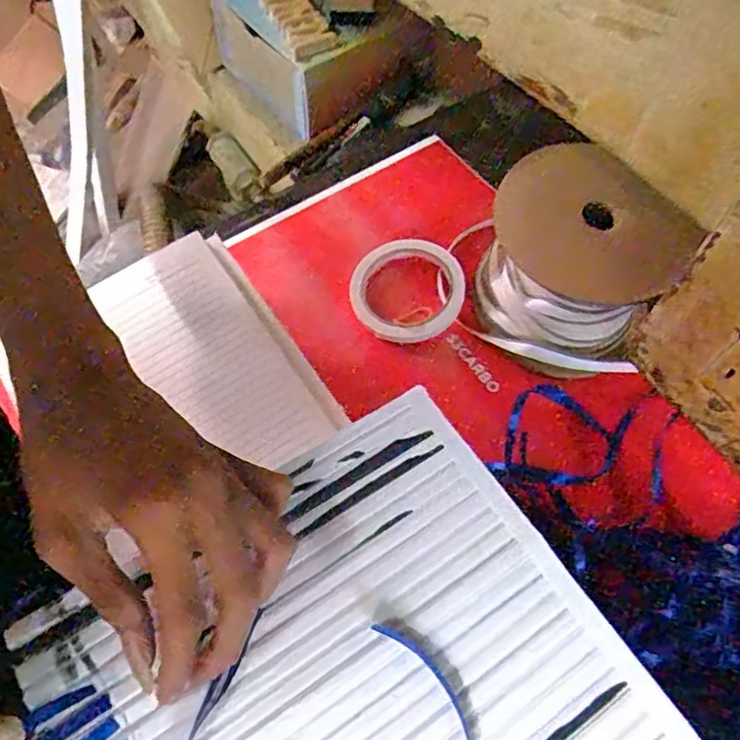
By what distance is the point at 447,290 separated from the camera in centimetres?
53.9

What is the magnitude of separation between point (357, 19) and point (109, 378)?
670 mm

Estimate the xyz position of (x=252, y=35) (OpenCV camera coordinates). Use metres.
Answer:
(-0.163, -0.461, 0.831)

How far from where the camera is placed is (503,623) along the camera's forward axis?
0.280m

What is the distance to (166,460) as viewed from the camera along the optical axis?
27.5 cm

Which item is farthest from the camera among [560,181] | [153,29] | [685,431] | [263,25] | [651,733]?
[153,29]

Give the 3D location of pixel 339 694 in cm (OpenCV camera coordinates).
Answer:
(-1.4, 14.2, 26.7)

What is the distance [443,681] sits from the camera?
268mm

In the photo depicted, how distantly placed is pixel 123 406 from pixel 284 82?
675mm

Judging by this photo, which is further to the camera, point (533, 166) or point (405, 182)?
point (405, 182)

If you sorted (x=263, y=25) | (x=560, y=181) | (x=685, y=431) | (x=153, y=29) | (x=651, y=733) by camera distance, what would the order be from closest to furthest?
(x=651, y=733) < (x=685, y=431) < (x=560, y=181) < (x=263, y=25) < (x=153, y=29)

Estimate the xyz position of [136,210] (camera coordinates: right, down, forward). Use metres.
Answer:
(-0.377, -0.257, 0.967)

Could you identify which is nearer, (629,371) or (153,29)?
(629,371)

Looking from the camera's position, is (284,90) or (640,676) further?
(284,90)

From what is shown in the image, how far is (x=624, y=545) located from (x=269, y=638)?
0.953 feet

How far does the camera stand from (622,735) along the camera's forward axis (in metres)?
0.261

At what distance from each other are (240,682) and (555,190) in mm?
460

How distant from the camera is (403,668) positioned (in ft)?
0.889

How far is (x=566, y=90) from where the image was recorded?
38.5 cm

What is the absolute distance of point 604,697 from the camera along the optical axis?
0.878 ft

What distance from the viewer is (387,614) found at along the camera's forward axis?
27.9cm

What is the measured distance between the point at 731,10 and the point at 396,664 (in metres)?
0.340

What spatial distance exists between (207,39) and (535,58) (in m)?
0.709
